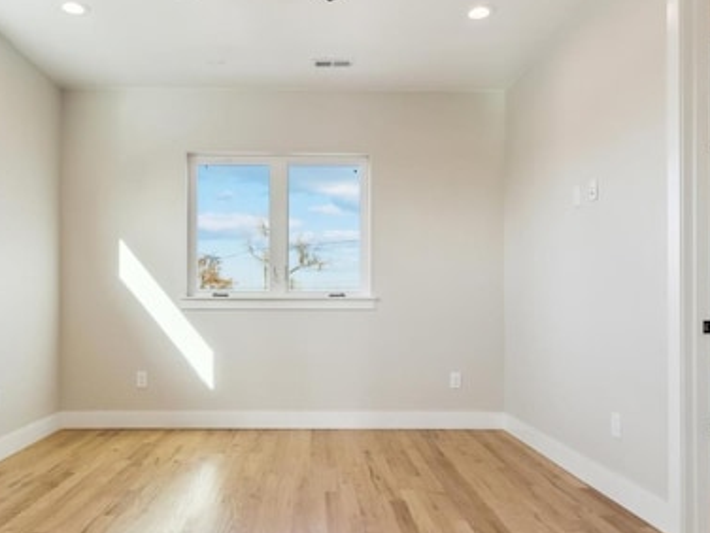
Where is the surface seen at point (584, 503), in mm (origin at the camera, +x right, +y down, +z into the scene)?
(1073, 1128, 2484)

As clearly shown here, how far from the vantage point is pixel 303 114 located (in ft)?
13.3

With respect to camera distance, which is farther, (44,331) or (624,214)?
(44,331)

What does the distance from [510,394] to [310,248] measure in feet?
6.14

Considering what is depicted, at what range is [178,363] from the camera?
377 centimetres

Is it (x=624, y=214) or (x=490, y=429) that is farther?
(x=490, y=429)

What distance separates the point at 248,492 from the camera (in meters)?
2.47

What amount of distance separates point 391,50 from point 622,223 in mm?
1767

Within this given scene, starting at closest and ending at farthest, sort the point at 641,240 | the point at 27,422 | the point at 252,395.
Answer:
the point at 641,240 → the point at 27,422 → the point at 252,395

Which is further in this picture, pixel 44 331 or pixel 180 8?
pixel 44 331

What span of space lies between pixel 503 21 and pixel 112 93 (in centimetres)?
280

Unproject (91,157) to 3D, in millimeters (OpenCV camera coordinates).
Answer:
(-2022, -823, 3827)

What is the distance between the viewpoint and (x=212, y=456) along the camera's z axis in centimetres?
306

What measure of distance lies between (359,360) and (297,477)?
4.41 feet

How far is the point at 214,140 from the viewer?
395cm

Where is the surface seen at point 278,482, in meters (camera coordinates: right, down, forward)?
(-0.41, 1.14, 2.61)

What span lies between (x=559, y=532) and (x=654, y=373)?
79cm

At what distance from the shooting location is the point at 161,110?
154 inches

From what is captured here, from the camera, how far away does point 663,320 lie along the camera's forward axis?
7.49ft

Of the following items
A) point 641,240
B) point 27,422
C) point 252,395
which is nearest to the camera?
point 641,240

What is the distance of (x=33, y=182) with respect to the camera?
3.38 metres

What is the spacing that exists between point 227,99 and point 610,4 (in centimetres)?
254

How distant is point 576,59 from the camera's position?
3.11 meters
